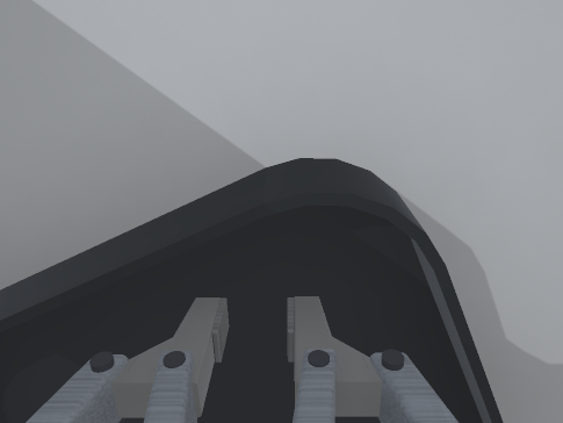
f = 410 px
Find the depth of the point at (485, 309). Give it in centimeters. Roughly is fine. About 14 centimeters from the camera.
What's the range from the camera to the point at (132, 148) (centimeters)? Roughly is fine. It's about 12 centimeters away.
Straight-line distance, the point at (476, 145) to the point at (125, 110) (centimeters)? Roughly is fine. That's roughly 10 centimeters.
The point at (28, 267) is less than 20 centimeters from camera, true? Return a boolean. true
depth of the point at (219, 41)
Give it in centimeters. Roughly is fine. It's about 11 centimeters away.
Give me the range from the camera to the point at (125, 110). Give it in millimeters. That's 116 millimeters.
